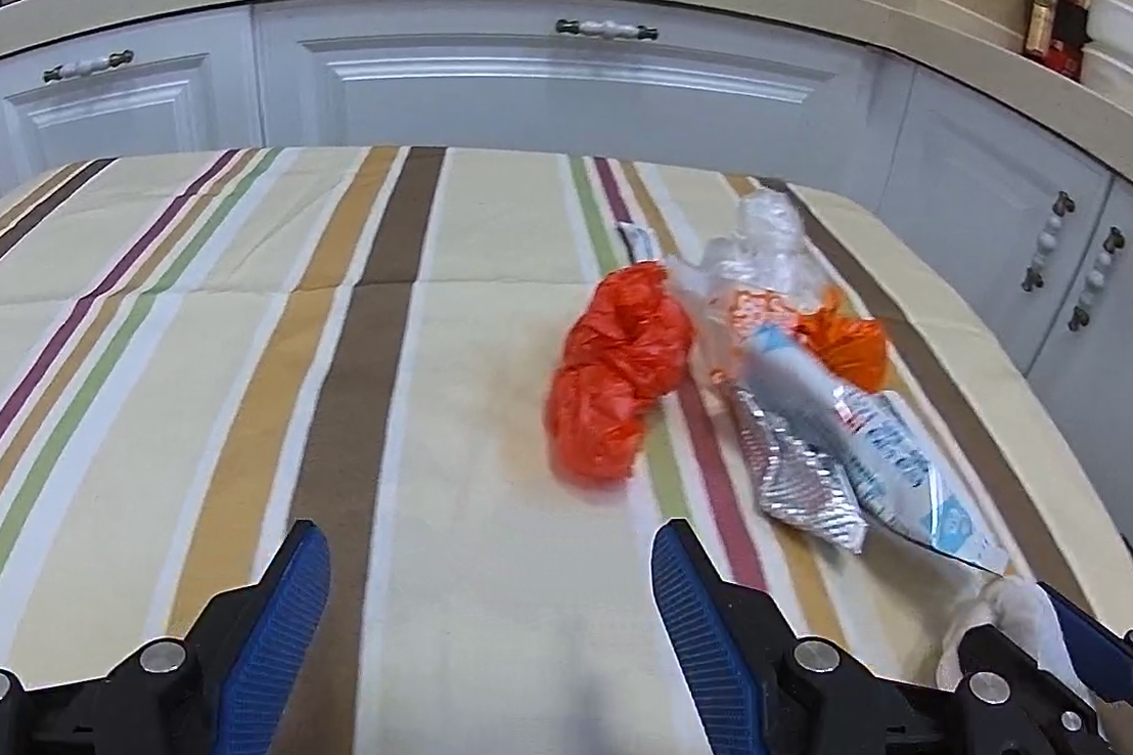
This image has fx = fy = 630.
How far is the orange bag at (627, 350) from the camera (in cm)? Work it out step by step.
Actual size ~ 7.8 cm
Edge pixels: (562, 470), (665, 283)
Apparent size = sqrt((665 - 562)**2 + (470 - 283)**2) = 213 px
Depth = focal length * actual size / apparent size = 630 * 7.8 / 213 = 23.1 cm
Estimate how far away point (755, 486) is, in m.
0.22
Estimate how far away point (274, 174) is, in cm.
43.7
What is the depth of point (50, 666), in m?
0.14
